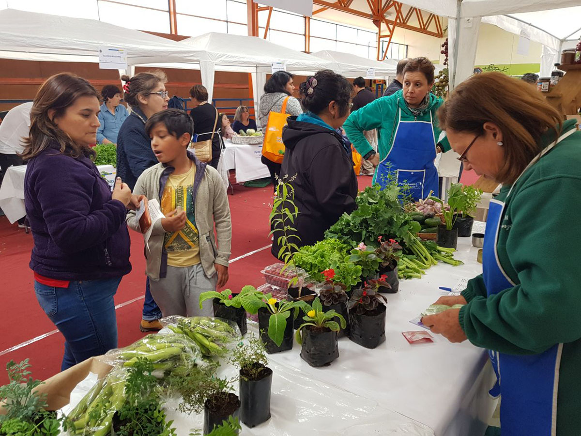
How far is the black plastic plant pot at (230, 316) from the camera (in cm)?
145.8
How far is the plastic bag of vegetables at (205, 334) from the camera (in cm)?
131.3
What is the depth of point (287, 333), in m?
1.396
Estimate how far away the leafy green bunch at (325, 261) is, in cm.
160.7
